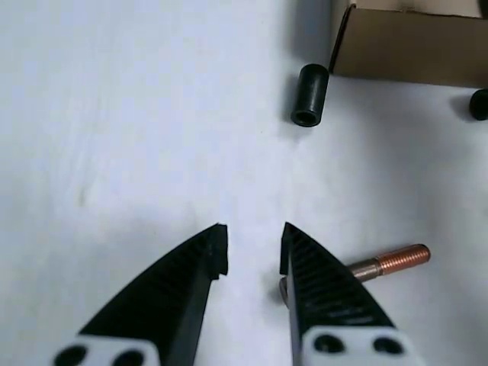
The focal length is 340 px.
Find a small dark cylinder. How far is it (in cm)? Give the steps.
Position in the image: (314, 75)
Edges: (303, 126), (317, 65)
Size in the image = sqrt((317 - 303)**2 + (126 - 65)**2) = 63 px
Physical size ~ 3.7 cm
Distance = focal length * physical size / size in the image = 340 * 3.7 / 63 = 20.0 cm
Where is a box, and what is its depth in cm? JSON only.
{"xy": [417, 41], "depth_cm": 19.1}
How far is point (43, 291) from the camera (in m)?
0.173
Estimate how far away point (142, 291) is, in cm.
9.6
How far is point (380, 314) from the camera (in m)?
0.085
